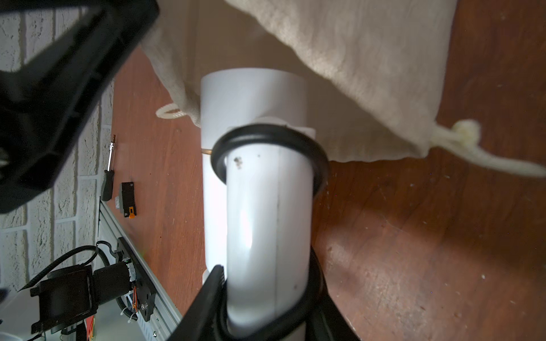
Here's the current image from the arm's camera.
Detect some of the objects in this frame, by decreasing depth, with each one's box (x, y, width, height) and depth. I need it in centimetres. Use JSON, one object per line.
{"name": "black screwdriver", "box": [101, 135, 14, 66], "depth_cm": 49.8}
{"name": "small black plastic part", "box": [119, 182, 17, 36], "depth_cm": 40.9}

